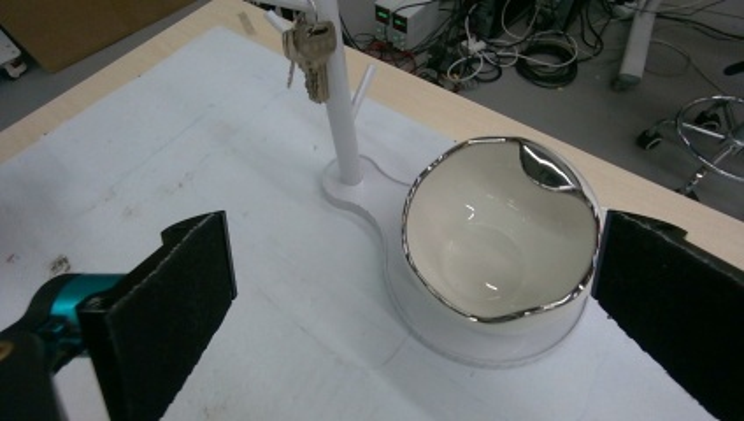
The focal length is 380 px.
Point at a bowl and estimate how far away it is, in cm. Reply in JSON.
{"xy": [502, 223], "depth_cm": 31.7}
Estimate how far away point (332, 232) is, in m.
0.355
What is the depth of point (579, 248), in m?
0.242
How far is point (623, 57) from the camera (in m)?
1.374
